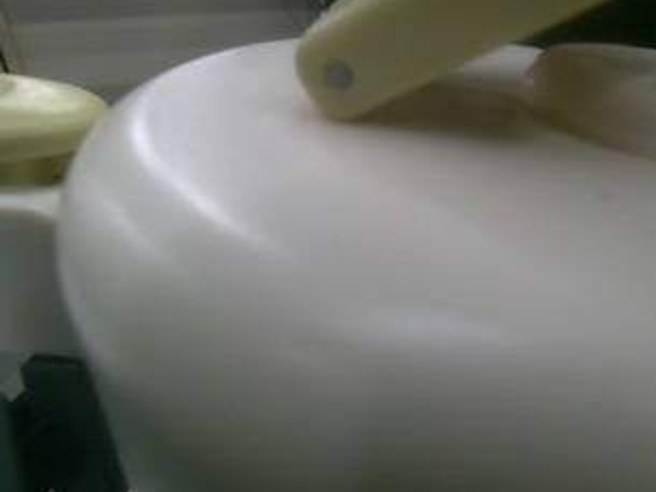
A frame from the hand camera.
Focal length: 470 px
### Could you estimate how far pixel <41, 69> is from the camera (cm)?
around 116.9 centimeters

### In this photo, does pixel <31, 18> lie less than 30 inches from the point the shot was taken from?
no

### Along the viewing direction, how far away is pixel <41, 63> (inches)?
around 45.8 inches

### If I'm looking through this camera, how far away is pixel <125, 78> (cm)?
around 127.3 centimeters

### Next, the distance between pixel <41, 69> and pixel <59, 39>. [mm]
around 82 millimeters

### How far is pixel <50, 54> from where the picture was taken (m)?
around 1.164 meters

